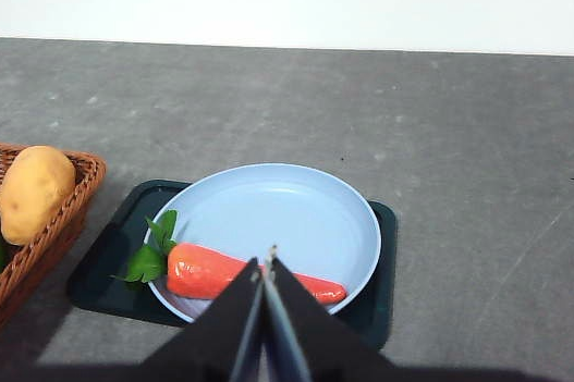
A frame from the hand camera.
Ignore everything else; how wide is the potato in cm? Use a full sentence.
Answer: From the image, the width of the potato is estimated at 5.6 cm.
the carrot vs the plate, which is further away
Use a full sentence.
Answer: Of the pair the carrot and the plate, the one farther out is the plate.
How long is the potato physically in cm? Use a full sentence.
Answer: The object referred to as the potato is roughly 8.2 cm long.
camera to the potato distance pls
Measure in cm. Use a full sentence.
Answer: The estimated depth of the potato from the camera is 42.3 cm.
